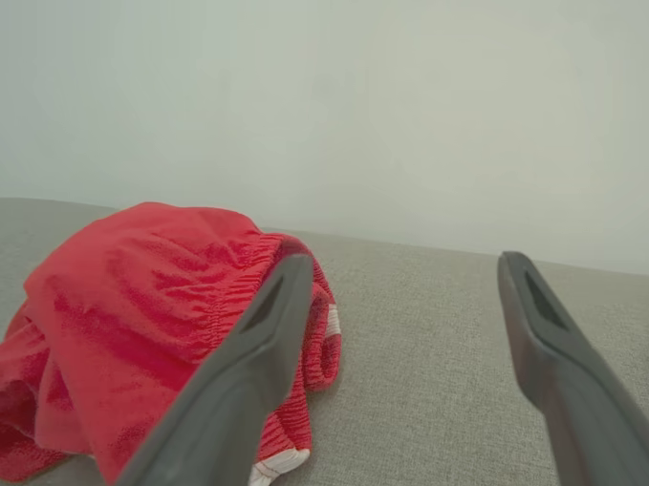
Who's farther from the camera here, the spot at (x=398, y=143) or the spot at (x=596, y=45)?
The more distant is the spot at (x=398, y=143).
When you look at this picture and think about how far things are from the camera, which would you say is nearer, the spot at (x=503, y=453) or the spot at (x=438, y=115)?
The spot at (x=503, y=453) is in front.
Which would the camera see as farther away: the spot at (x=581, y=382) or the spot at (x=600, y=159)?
The spot at (x=600, y=159) sits farther back.
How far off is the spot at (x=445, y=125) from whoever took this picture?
56.5 cm or so.
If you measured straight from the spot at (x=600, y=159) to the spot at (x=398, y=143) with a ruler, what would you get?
25.0 cm
